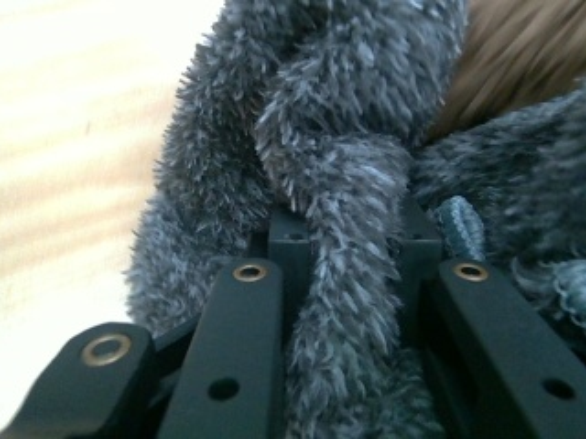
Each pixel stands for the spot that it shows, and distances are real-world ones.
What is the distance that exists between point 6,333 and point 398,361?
115mm

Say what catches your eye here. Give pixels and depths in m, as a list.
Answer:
- fuzzy grey cloth (326,138): 0.093 m

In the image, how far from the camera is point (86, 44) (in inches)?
6.80

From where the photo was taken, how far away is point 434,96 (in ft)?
0.309

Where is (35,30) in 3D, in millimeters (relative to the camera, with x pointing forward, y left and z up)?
(175, 110, 81)

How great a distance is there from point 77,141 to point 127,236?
1.79 inches

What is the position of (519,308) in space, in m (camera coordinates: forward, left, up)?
(0.063, -0.037, -0.015)

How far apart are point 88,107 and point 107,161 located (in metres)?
0.028

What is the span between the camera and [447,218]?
100 mm

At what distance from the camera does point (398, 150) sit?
0.307 feet

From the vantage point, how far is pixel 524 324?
60 mm

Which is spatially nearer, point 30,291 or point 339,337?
point 339,337

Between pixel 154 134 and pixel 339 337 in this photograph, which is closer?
pixel 339 337

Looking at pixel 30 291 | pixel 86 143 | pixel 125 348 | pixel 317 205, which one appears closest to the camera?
pixel 125 348

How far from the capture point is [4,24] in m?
0.176

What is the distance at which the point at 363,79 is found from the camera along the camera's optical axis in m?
0.089

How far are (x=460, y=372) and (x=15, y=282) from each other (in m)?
0.131

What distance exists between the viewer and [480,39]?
0.347ft
